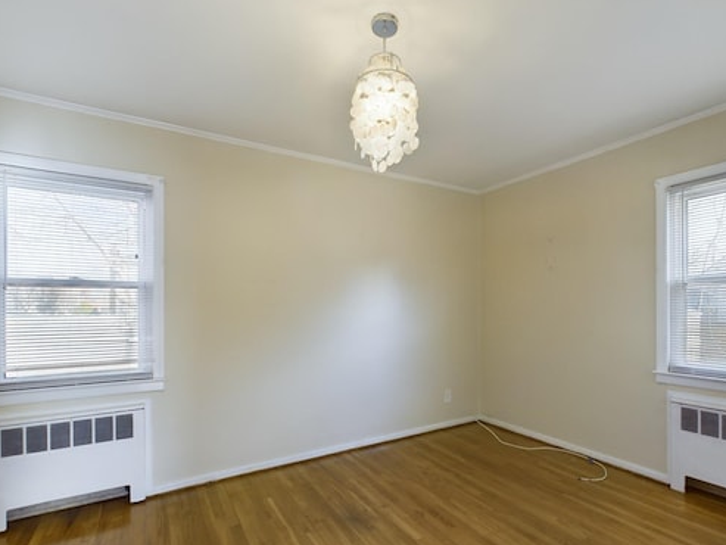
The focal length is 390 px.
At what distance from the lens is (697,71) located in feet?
7.20

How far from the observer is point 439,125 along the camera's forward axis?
9.58ft

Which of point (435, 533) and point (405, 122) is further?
point (435, 533)

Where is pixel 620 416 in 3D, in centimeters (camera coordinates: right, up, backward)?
(212, -118, -300)

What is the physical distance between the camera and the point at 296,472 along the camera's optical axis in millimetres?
3079

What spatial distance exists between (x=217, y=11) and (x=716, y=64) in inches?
104

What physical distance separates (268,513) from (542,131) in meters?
3.38

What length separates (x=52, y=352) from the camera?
2.56m

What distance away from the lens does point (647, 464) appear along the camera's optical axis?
279cm

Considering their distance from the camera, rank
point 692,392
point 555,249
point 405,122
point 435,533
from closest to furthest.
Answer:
point 405,122 → point 435,533 → point 692,392 → point 555,249

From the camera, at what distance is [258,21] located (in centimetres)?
191

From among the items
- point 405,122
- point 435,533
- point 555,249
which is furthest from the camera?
point 555,249

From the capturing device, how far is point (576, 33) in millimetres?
1910

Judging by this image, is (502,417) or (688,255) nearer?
(688,255)

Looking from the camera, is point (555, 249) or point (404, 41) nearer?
point (404, 41)

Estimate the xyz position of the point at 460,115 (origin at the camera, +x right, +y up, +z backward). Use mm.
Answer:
(697, 1103, -2762)

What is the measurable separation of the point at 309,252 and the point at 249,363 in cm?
106

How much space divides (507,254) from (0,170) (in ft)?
13.6

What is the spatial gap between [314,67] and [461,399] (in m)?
3.54

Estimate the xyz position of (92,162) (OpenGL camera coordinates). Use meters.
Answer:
(-1.82, 0.73, -2.75)

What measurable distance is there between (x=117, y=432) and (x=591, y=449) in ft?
12.2

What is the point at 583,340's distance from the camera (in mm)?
3320

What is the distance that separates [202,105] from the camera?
8.84 ft
